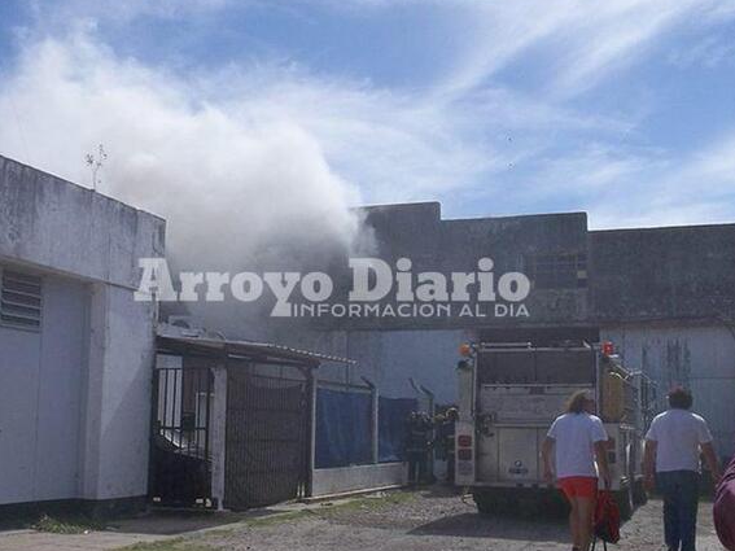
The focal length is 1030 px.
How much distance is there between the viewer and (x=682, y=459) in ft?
32.3

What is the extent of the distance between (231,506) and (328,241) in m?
14.9

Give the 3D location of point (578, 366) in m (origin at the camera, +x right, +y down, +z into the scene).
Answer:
(2.97, 1.28, 14.54)

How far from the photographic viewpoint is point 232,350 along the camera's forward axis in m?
14.8

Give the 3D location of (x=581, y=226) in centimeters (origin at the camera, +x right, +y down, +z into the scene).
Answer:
(576, -133, 2794)

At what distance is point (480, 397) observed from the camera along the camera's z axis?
48.2ft

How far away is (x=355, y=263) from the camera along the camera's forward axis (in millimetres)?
28934

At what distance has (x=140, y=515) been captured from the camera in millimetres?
13870

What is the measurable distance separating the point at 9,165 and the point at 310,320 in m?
17.1

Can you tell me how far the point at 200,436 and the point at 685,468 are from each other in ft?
23.7

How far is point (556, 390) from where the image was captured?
14347 millimetres

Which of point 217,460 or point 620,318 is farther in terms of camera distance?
point 620,318

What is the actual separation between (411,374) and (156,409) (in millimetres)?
13680

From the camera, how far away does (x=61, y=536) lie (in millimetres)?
11331

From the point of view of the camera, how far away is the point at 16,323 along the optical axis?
1231 centimetres

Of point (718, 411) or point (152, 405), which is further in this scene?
point (718, 411)

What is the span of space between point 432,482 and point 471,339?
17.4 feet

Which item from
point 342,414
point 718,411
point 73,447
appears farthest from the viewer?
point 718,411

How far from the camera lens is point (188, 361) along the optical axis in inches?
624

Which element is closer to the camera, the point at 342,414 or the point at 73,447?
the point at 73,447

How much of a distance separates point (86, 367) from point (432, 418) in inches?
421

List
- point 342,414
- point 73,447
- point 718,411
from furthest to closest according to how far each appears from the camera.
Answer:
point 718,411 > point 342,414 > point 73,447

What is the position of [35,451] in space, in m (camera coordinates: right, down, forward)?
(-4.07, 2.17, 12.46)
